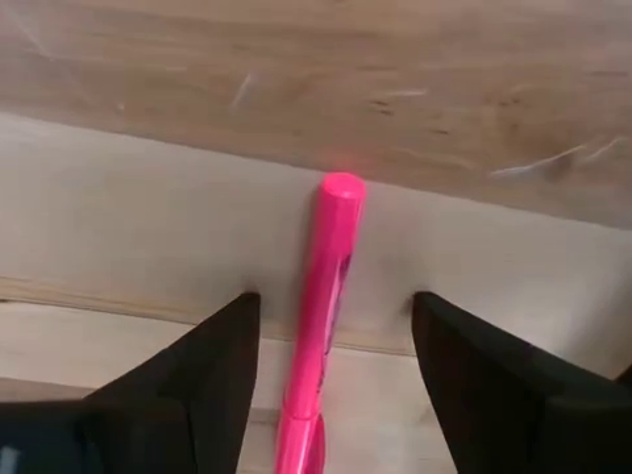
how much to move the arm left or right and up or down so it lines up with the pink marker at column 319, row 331 Left by 6 millimetres, then down by 3 millimetres
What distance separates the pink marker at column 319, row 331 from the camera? 106 millimetres
